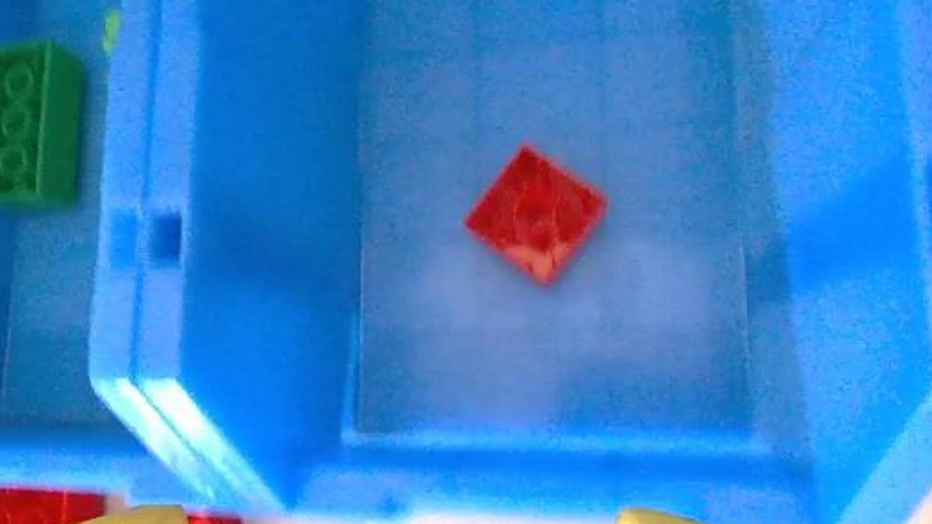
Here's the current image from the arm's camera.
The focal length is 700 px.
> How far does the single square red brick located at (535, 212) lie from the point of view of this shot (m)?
About 0.214 m.
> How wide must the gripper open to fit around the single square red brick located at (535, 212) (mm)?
About 33 mm.
